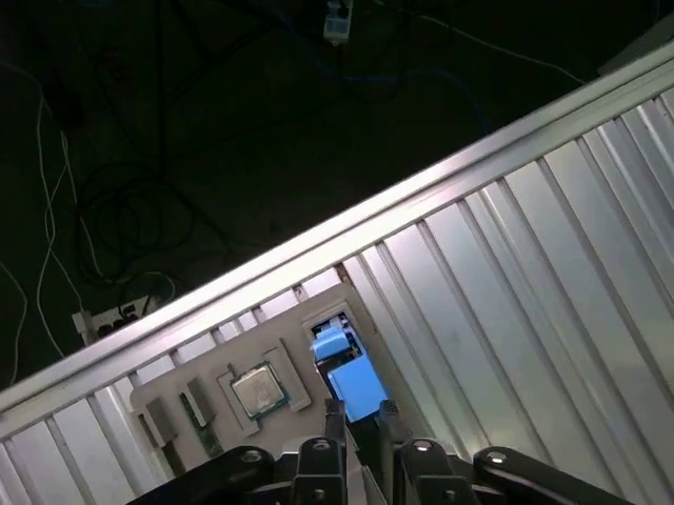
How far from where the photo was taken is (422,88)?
3.971 feet

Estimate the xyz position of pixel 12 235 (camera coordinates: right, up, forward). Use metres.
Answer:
(-0.948, 0.067, 1.201)

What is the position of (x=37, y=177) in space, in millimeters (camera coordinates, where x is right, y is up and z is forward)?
(-875, 236, 1202)

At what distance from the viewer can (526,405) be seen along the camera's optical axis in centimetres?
35.4

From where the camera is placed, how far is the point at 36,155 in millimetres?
1203

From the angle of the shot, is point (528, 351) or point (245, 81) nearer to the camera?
point (528, 351)

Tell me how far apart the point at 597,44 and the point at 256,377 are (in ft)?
4.69

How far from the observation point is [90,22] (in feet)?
3.95

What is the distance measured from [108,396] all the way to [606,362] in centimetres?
42.7

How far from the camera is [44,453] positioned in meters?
0.35

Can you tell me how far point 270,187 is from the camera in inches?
47.12

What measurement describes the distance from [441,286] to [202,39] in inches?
46.29

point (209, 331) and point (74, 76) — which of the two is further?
point (74, 76)

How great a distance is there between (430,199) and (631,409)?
0.25m

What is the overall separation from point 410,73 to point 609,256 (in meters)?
1.01

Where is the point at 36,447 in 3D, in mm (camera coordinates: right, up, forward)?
(-255, -161, 349)

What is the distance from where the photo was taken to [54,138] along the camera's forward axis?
3.944 feet

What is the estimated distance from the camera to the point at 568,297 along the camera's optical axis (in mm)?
359

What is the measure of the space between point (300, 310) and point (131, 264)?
101.4cm

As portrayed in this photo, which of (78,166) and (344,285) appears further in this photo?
(78,166)

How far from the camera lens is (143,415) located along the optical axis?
32.6 centimetres
